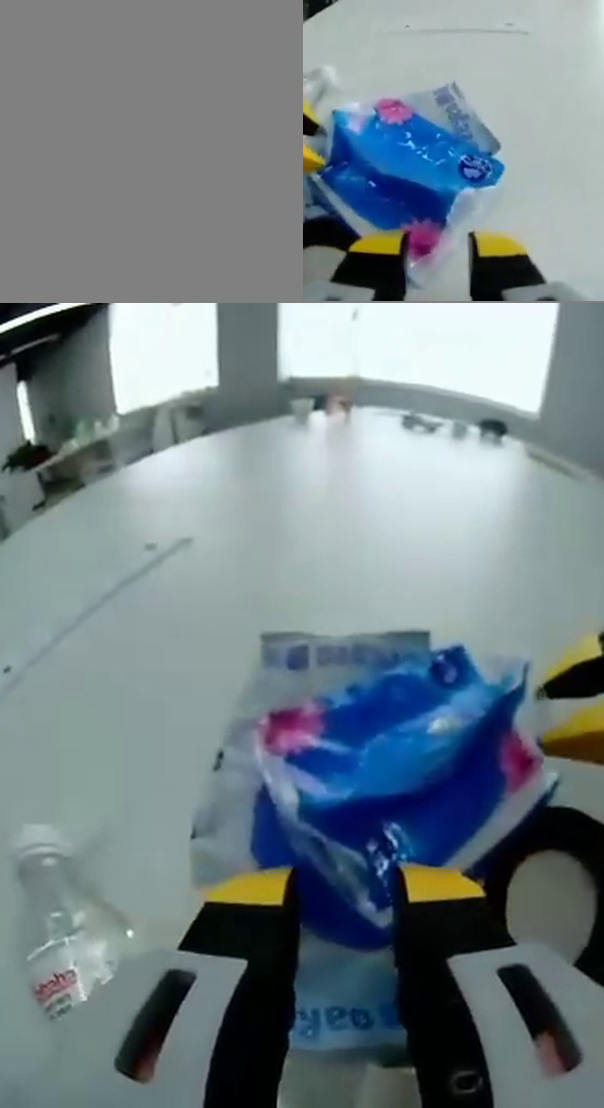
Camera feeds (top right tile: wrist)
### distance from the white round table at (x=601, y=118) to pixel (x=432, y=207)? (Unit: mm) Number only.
203

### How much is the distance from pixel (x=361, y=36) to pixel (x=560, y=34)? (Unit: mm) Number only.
391

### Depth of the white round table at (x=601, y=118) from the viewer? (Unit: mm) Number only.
214

